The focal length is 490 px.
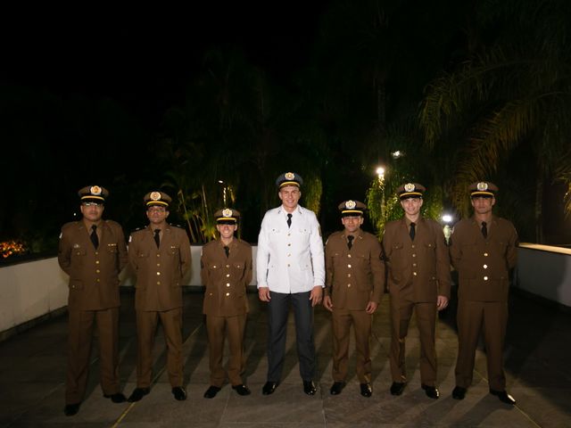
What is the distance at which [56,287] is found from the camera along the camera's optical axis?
880cm

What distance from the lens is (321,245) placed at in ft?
16.2

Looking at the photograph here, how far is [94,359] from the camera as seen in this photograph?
239 inches

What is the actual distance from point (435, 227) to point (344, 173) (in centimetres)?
1984

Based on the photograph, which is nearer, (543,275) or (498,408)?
(498,408)

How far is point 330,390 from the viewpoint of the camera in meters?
4.86

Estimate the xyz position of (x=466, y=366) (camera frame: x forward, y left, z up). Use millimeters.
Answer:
(4691, -1742, -1476)

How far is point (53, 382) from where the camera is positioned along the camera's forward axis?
5.29 meters

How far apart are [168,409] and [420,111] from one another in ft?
25.9

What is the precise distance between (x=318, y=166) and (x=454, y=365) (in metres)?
8.48

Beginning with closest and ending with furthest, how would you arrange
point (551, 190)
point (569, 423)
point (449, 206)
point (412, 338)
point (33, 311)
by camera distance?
point (569, 423)
point (412, 338)
point (33, 311)
point (449, 206)
point (551, 190)

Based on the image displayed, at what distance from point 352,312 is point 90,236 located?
2.69 meters

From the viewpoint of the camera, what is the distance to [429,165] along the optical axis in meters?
11.9

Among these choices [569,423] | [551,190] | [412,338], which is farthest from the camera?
[551,190]

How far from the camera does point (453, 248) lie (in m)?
4.93

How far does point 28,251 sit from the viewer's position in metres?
16.5

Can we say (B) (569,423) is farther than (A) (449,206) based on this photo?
No

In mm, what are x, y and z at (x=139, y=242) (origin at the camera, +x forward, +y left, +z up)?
(4871, 1461, -281)

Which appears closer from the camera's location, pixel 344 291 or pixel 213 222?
pixel 344 291

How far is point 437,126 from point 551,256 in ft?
11.3

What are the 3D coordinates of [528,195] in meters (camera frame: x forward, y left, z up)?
(12.27, -6.13, 0.46)

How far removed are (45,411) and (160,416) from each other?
113 cm

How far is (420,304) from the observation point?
4770 mm
